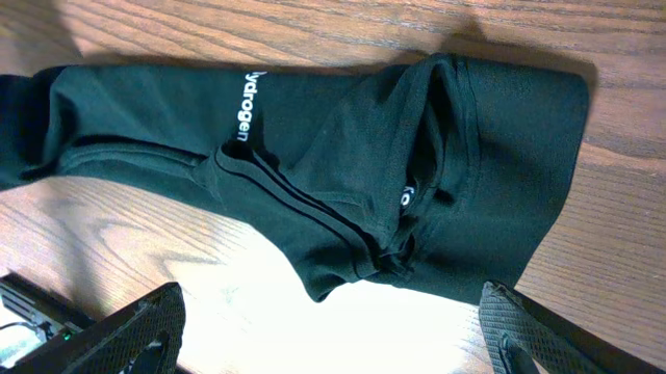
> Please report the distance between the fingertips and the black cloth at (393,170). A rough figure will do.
5 in.
